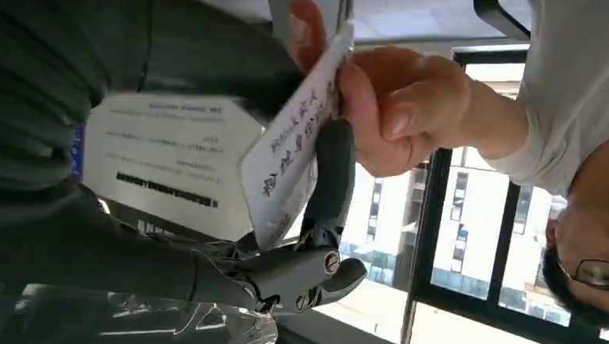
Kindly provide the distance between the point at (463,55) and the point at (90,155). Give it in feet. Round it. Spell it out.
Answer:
fourteen feet
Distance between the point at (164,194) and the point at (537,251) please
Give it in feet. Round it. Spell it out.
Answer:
eleven feet
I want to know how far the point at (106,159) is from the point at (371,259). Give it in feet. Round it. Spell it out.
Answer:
eleven feet
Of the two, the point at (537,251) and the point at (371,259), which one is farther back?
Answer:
the point at (371,259)
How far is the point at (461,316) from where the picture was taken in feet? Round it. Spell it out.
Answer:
nine feet
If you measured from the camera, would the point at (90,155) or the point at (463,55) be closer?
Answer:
the point at (463,55)
